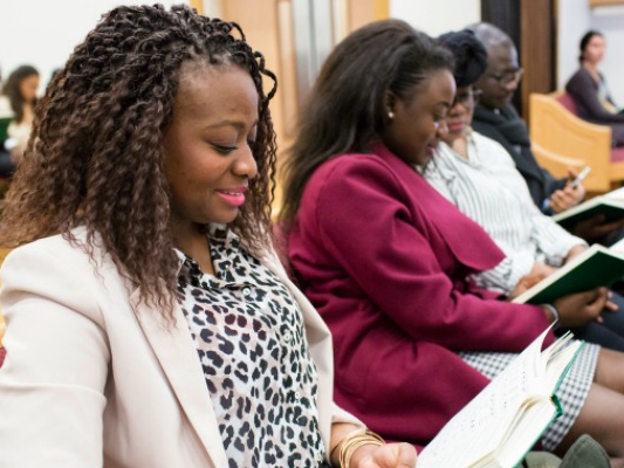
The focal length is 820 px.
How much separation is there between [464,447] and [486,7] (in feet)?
16.1

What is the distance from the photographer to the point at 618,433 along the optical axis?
1746mm

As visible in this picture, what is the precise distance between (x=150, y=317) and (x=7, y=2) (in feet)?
22.3

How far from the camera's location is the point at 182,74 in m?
1.07

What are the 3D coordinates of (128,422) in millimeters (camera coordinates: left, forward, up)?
(218, 978, -224)

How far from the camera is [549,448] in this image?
5.66 feet

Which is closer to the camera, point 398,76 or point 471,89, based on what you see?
point 398,76

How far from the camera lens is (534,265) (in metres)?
2.24

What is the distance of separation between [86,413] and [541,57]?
599cm

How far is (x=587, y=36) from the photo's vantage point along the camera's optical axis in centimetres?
723

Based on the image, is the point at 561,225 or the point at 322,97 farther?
the point at 561,225

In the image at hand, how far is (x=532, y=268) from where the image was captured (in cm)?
220

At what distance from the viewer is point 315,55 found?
453 cm

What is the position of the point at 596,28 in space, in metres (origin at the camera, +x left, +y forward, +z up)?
(-2.80, 8.08, 2.02)

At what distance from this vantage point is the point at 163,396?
989mm

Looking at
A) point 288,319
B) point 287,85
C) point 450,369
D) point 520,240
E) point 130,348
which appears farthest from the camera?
point 287,85

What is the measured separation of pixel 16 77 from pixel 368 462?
599cm

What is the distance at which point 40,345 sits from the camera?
902 mm

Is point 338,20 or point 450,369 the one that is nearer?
point 450,369

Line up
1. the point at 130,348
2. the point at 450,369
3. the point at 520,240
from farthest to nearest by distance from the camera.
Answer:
1. the point at 520,240
2. the point at 450,369
3. the point at 130,348

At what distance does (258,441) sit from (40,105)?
536 mm

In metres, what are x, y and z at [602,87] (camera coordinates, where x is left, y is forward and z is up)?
(-2.57, 7.27, 1.30)

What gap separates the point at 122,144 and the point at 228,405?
364mm
